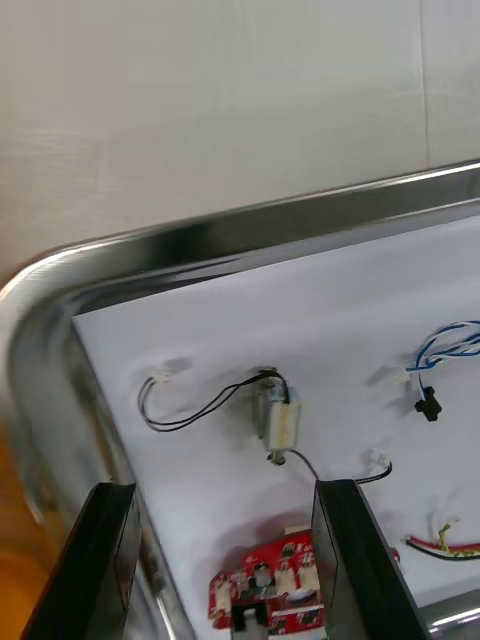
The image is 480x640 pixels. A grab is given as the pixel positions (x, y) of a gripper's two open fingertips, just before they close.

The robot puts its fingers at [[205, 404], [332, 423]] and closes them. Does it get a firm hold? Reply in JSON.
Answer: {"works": true}

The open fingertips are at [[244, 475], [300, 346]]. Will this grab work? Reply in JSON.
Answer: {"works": true}

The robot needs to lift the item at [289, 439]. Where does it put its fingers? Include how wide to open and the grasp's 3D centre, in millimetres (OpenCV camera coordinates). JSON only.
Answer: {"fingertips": [[226, 405], [312, 422]], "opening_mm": 37, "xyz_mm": [16, 41, 157]}

